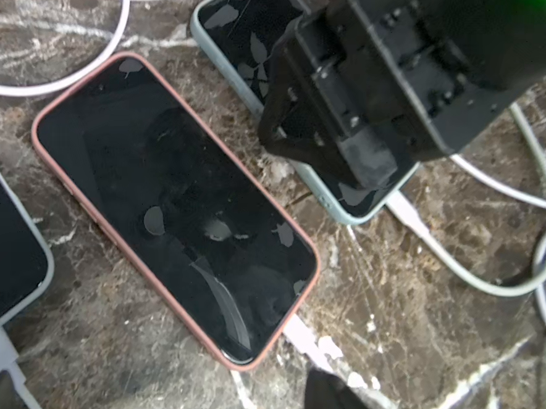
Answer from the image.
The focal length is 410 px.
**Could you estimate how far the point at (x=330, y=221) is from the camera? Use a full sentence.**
The point at (x=330, y=221) has a depth from the camera of 253 mm.

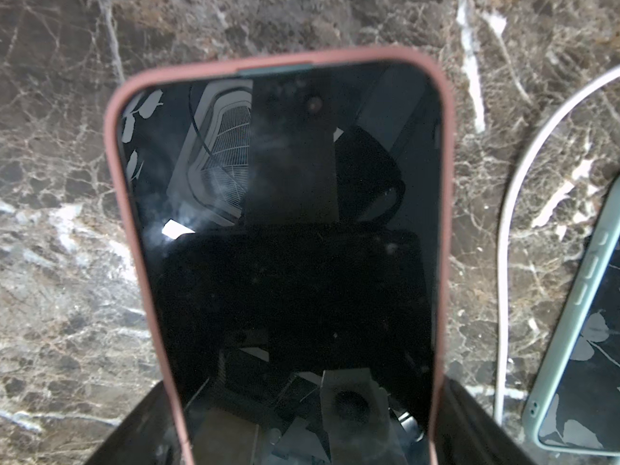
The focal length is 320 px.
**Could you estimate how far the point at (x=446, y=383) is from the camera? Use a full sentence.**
The point at (x=446, y=383) has a depth from the camera of 92 mm.

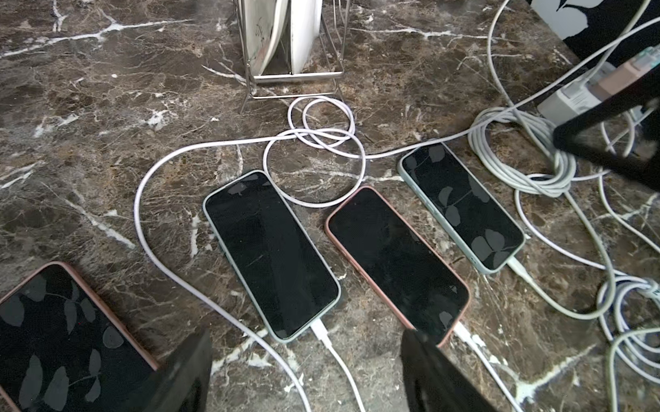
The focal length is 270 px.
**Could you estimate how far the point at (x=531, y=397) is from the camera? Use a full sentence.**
The point at (x=531, y=397) has a depth from the camera of 278 mm.

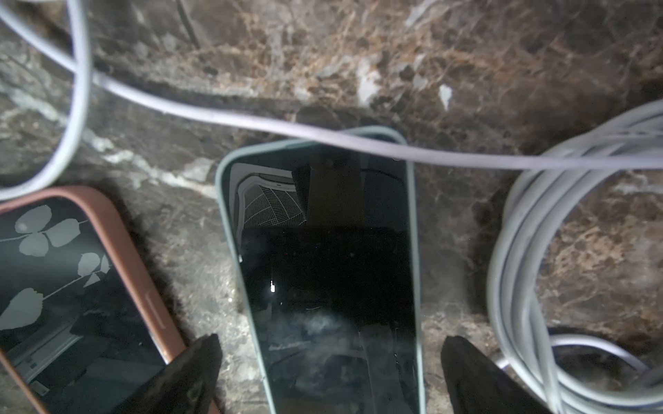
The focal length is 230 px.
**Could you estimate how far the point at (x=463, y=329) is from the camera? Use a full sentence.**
The point at (x=463, y=329) has a depth from the camera of 112 mm.

